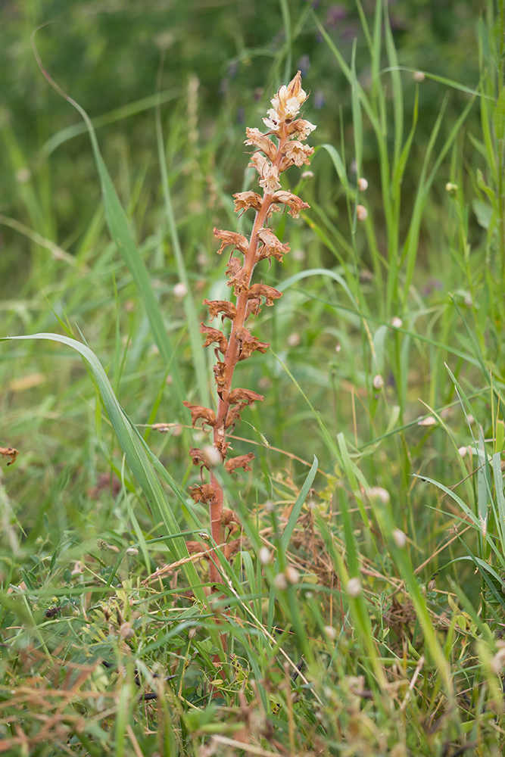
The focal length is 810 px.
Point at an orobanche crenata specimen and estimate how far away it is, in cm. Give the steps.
Position in the image: (248, 294)
Opposite edges: (210, 574), (297, 75)
Apparent span = sqrt((297 - 210)**2 + (574 - 75)**2) = 507 px
Physical span ~ 36.0 cm
Distance from the camera = focal length * physical span / apparent span = 810 * 36.0 / 507 = 57.5 cm
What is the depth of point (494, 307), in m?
0.767
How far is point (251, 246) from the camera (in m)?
0.565
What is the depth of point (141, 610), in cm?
56.0
